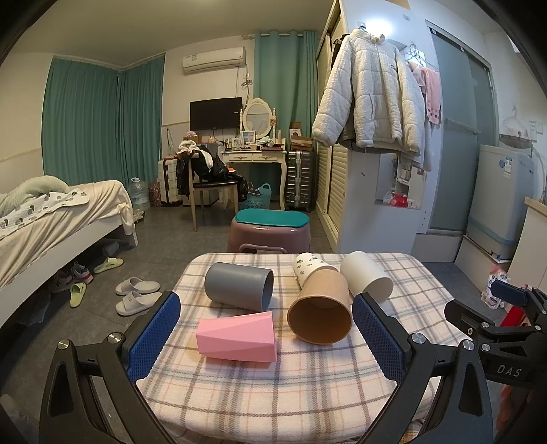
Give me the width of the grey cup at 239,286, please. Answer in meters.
0.070 m
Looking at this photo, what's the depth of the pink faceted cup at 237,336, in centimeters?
22.3 cm
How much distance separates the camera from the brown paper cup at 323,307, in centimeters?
33.3 cm
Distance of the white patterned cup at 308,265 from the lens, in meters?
0.358 m
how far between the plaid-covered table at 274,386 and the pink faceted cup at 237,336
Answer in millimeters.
81 mm
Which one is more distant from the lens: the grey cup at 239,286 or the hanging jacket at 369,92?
the hanging jacket
